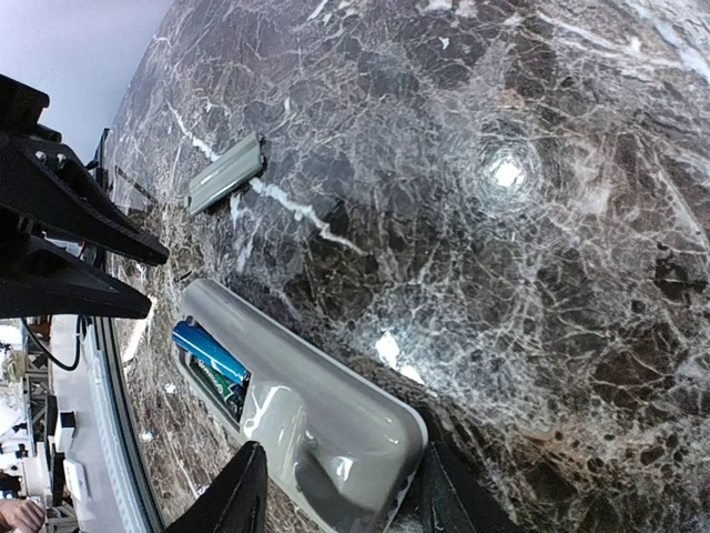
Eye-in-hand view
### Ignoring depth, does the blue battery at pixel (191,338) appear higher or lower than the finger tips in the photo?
higher

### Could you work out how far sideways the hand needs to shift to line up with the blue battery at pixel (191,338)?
6.2 cm left

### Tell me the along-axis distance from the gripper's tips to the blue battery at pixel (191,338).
around 5.4 cm

